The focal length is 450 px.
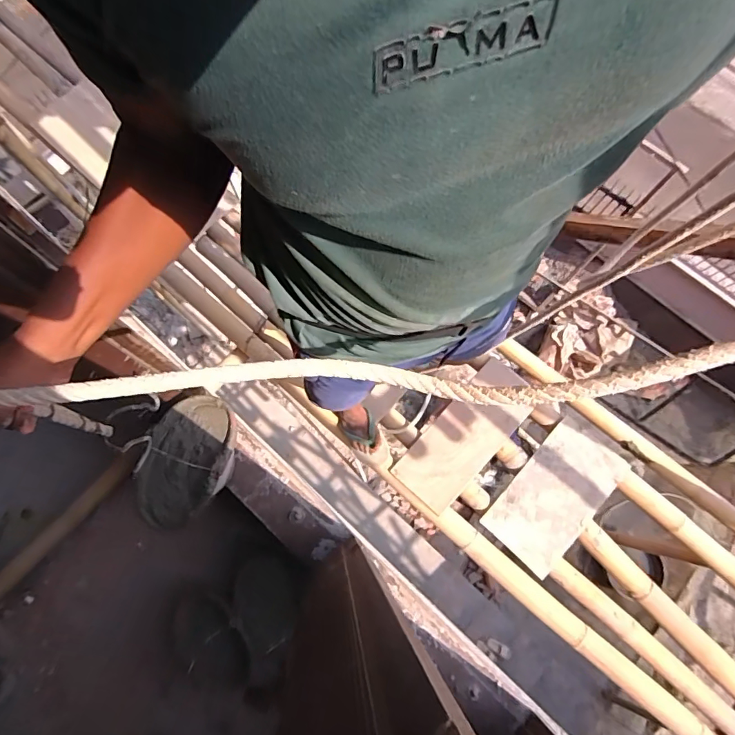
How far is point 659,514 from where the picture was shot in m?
1.45

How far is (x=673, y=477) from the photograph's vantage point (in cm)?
153.2

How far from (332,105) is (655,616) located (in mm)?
1677

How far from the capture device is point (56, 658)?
4.118ft

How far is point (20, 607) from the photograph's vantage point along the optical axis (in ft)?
4.11

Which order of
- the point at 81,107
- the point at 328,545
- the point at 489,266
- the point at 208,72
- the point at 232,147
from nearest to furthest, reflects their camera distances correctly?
the point at 208,72 < the point at 232,147 < the point at 489,266 < the point at 328,545 < the point at 81,107

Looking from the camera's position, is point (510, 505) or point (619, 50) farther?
point (510, 505)

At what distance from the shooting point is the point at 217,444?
937 mm

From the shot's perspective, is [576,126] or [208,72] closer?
[208,72]

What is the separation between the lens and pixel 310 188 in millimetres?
255

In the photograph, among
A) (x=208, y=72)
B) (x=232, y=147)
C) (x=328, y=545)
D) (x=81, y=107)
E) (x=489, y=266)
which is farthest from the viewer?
(x=81, y=107)

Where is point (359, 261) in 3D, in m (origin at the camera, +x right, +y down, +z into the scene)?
(-0.008, -0.082, 0.361)

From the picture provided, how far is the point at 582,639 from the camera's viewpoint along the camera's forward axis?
52.34 inches

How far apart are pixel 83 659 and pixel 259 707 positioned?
21.91 inches

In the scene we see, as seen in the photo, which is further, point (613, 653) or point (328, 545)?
point (613, 653)

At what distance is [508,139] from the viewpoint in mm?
242

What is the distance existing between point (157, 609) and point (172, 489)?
29.88 inches

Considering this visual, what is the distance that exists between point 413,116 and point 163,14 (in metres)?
0.11

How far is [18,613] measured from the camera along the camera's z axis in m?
1.25

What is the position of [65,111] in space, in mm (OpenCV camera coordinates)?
(-1073, -902, 1552)

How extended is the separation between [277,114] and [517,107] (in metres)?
0.11

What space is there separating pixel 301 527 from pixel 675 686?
3.847 feet

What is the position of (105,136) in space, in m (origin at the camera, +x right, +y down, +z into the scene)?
(-0.962, -0.841, 1.611)
